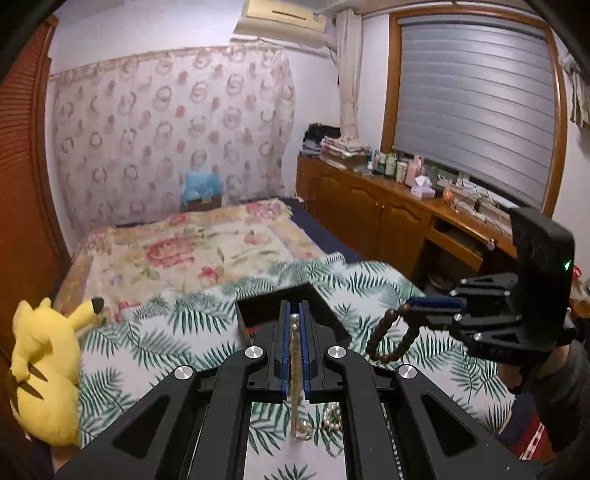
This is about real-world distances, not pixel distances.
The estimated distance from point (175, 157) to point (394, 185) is 1.791 meters.
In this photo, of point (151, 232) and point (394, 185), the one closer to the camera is point (151, 232).
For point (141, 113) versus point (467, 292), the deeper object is point (141, 113).
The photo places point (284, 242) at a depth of 1.153 meters.
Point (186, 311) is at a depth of 0.361 meters.
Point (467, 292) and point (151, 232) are 1.400 meters apart.
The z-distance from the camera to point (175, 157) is 1.656 meters.
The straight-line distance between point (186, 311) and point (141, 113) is 1.877 meters.
